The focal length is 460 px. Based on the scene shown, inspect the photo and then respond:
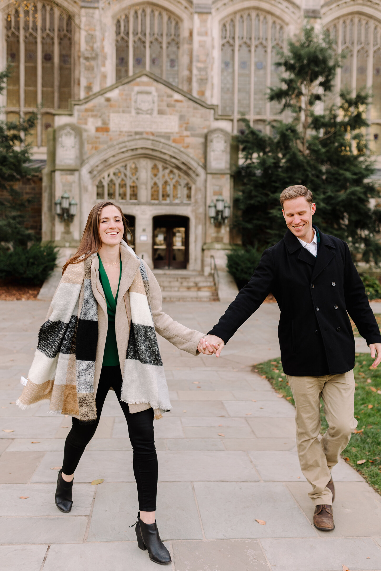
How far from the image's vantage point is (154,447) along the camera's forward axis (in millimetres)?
2363

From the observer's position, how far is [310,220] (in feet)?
8.90

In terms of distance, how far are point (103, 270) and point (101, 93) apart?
55.0ft

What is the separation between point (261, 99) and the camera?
23109 millimetres

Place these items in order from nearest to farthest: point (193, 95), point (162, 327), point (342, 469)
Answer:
point (162, 327)
point (342, 469)
point (193, 95)

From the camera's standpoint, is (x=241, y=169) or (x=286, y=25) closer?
(x=241, y=169)

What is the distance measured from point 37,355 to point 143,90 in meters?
17.0

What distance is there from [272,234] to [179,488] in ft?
47.7

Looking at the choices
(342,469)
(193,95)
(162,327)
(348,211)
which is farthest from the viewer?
(193,95)

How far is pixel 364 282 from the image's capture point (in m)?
16.5

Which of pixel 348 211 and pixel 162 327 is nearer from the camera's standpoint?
pixel 162 327

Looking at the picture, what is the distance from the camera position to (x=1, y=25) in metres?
22.3

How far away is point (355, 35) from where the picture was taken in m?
23.9

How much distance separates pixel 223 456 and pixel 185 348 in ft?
4.59

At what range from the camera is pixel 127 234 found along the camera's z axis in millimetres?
2965

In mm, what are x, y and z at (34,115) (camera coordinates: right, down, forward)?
(-5930, -6456, 17562)

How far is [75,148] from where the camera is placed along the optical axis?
1730 centimetres

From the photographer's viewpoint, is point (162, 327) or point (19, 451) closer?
point (162, 327)

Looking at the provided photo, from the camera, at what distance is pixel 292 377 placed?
8.98 feet

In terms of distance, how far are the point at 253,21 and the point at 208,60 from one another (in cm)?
364

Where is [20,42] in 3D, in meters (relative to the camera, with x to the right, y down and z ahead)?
(-8.32, -11.88, 22.58)

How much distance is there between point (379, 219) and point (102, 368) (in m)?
16.6

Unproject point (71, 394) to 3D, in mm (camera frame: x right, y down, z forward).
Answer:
(-639, 583, 2471)
